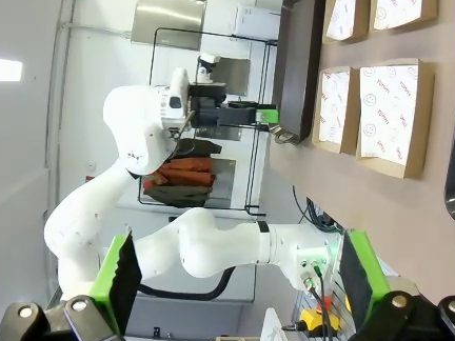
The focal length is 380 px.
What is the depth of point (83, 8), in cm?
390.5
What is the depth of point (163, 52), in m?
4.075
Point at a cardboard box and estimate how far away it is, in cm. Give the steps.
Position in the image: (338, 96)
Edges: (333, 151), (342, 68)
Size in pixels = √((342 − 333)² + (151 − 68)²) = 83 px
Real size ≈ 14.7 cm
Distance from the camera = focal length × real size ÷ size in pixels = 380 × 14.7 ÷ 83 = 67.3 cm
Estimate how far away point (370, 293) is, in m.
0.098
